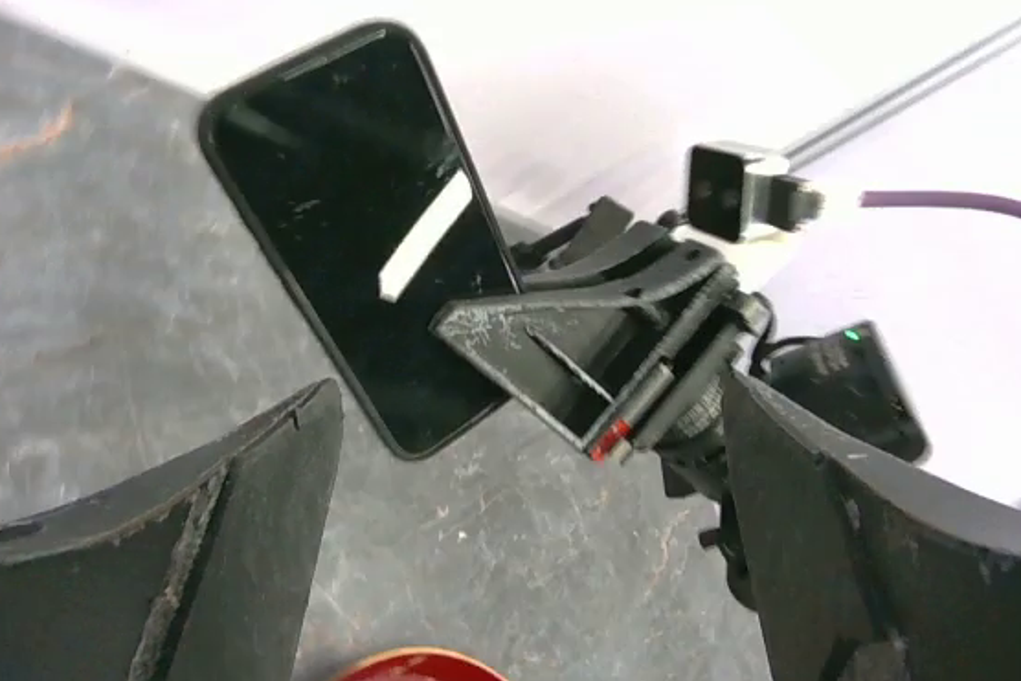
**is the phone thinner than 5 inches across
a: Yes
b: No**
a: Yes

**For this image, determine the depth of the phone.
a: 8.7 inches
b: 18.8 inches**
a: 8.7 inches

